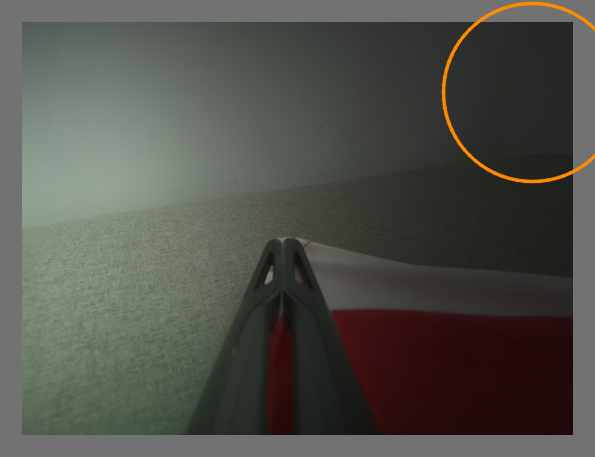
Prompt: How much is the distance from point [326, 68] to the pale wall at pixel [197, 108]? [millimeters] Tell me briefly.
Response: approx 163 mm

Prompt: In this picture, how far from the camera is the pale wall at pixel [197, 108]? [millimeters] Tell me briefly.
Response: Approximately 300 mm.

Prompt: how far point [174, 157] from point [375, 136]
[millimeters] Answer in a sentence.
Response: My estimate is 287 mm.

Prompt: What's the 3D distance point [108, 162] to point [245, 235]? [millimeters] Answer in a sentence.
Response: My estimate is 228 mm.

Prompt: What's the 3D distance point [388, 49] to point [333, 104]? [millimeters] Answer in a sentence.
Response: I get 97 mm.

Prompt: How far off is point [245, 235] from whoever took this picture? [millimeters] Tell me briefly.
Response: Maybe 156 mm.

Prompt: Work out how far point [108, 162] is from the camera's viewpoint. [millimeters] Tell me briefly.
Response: Depth: 285 mm.

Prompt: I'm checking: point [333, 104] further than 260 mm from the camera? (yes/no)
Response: yes

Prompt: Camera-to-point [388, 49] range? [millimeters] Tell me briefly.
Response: 370 mm, roughly.

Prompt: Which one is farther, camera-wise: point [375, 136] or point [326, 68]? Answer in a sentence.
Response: Point [375, 136] sits farther back.

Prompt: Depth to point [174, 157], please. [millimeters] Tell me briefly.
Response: Looks like 314 mm.

